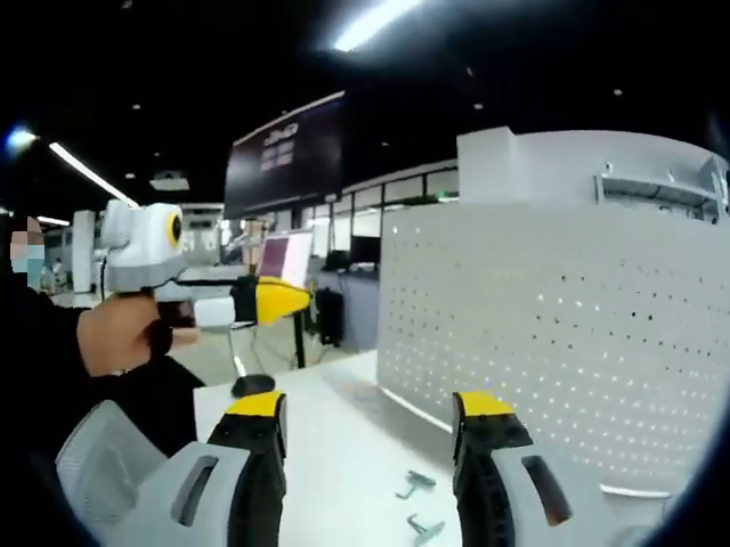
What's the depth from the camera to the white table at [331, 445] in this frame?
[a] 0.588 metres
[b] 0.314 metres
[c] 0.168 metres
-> [b] 0.314 metres
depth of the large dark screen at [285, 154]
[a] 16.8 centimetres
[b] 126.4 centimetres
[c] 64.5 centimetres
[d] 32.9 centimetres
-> [c] 64.5 centimetres
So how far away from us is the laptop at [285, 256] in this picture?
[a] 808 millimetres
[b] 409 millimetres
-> [a] 808 millimetres
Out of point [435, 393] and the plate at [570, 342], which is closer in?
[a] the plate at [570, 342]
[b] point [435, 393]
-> [a] the plate at [570, 342]
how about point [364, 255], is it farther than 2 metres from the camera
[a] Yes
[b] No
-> [a] Yes
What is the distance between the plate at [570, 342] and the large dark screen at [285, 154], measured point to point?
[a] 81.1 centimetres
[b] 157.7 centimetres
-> [a] 81.1 centimetres
